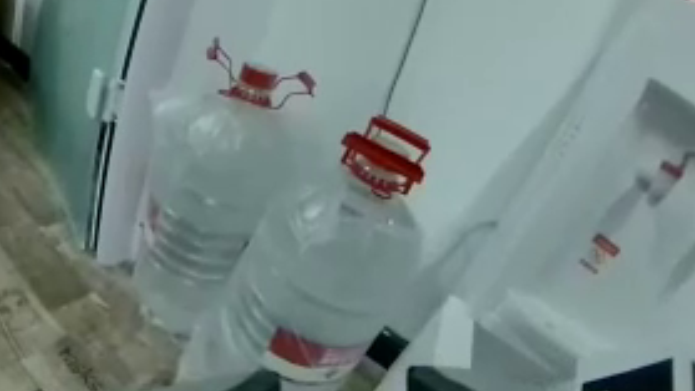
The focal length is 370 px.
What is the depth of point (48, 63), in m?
0.98
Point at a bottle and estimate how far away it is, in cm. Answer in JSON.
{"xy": [327, 267], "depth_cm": 47.2}
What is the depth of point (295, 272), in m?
0.48
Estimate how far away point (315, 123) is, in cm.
77.0
